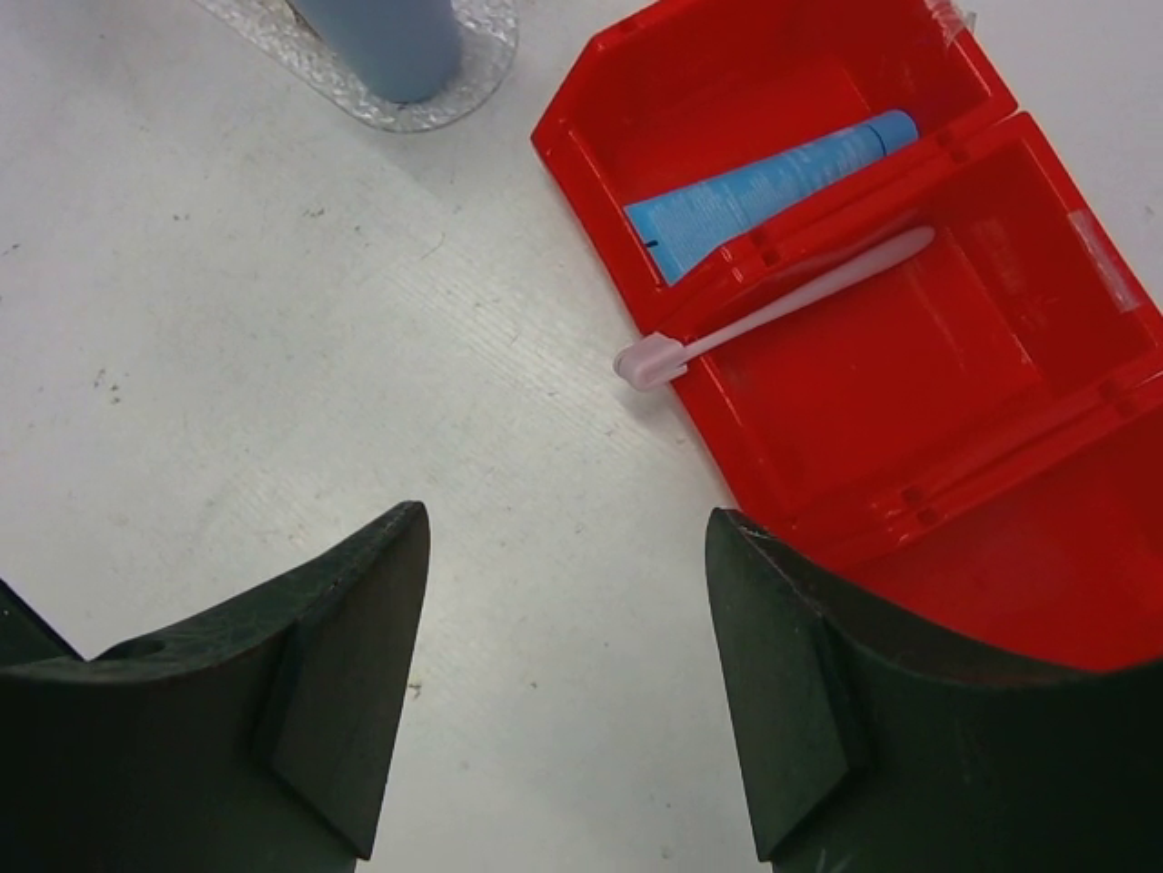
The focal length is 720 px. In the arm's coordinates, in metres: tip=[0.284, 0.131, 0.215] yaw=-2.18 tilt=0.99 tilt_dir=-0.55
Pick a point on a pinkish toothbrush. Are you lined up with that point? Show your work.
Pinkish toothbrush: at (784, 308)
Spot straight below the gripper: (603, 523)
Offset right in the image ≈ 0.085 m
Offset up in the image ≈ 0.100 m
Image right, in the arm's axes = (cos(yaw), sin(yaw)) = (cos(-2.18), sin(-2.18)) = (-0.572, -0.820)
Image up, in the arm's axes = (-sin(yaw), cos(yaw)) = (0.820, -0.572)
Move = offset right × image right + offset up × image up = 0.085 × (-0.572, -0.820) + 0.100 × (0.820, -0.572) = (0.033, -0.127) m
Goal = tip + move = (0.284, 0.131) + (0.033, -0.127) = (0.317, 0.004) m
Distance to move = √(0.033² + (-0.127)²) = 0.131 m
Lined up (within 0.02 m)? 0.131 ≥ 0.02, so no
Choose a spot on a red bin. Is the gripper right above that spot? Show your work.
Red bin: at (945, 419)
Spot straight below the gripper: (603, 523)
Offset right in the image ≈ 0.171 m
Offset up in the image ≈ 0.052 m
Image right, in the arm's axes = (cos(yaw), sin(yaw)) = (cos(-2.18), sin(-2.18)) = (-0.572, -0.820)
Image up, in the arm's axes = (-sin(yaw), cos(yaw)) = (0.820, -0.572)
Move = offset right × image right + offset up × image up = 0.171 × (-0.572, -0.820) + 0.052 × (0.820, -0.572) = (-0.055, -0.170) m
Goal = tip + move = (0.284, 0.131) + (-0.055, -0.170) = (0.229, -0.039) m
Distance to move = √((-0.055)² + (-0.170)²) = 0.179 m
Lined up (within 0.02 m)? 0.179 ≥ 0.02, so no
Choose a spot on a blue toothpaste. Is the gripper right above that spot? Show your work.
Blue toothpaste: at (773, 184)
Spot straight below the gripper: (603, 523)
Offset right in the image ≈ 0.081 m
Offset up in the image ≈ 0.158 m
Image right, in the arm's axes = (cos(yaw), sin(yaw)) = (cos(-2.18), sin(-2.18)) = (-0.572, -0.820)
Image up, in the arm's axes = (-sin(yaw), cos(yaw)) = (0.820, -0.572)
Move = offset right × image right + offset up × image up = 0.081 × (-0.572, -0.820) + 0.158 × (0.820, -0.572) = (0.083, -0.157) m
Goal = tip + move = (0.284, 0.131) + (0.083, -0.157) = (0.367, -0.026) m
Distance to move = √(0.083² + (-0.157)²) = 0.178 m
Lined up (within 0.02 m)? 0.178 ≥ 0.02, so no
